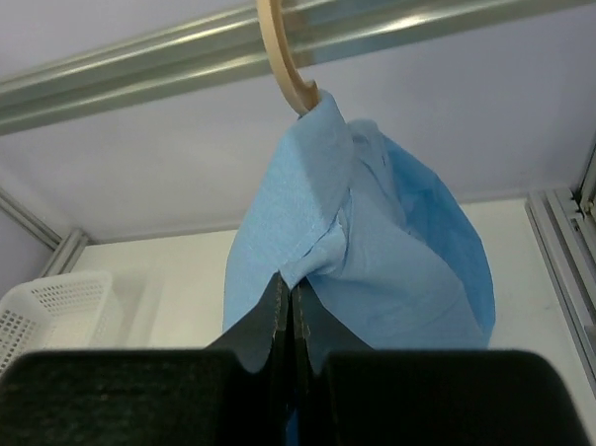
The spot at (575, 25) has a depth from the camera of forty-nine centimetres.
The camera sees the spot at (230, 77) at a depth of twenty-two centimetres.
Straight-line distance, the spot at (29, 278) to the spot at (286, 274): one hundred six centimetres.
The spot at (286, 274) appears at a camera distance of fourteen centimetres.
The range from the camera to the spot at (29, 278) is ninety-five centimetres.
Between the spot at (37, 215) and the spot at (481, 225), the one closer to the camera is the spot at (481, 225).
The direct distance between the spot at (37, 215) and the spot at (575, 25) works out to one hundred twelve centimetres.
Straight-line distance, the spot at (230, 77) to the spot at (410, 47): forty centimetres.
